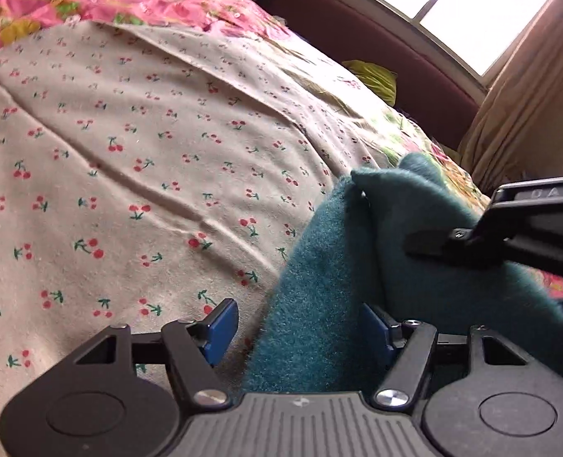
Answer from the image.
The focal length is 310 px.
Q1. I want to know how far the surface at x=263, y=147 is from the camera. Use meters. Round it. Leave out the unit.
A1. 0.3

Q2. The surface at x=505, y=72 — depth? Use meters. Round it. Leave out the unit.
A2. 1.4

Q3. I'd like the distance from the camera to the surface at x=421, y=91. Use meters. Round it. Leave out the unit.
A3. 1.7

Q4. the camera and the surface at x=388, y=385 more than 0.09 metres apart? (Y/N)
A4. N

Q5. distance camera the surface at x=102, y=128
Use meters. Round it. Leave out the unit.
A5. 0.2

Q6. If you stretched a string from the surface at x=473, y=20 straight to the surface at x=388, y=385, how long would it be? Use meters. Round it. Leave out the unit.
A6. 2.5

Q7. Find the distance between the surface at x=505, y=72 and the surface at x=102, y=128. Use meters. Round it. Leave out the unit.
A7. 2.2

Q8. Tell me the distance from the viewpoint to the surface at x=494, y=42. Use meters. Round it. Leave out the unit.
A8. 1.5

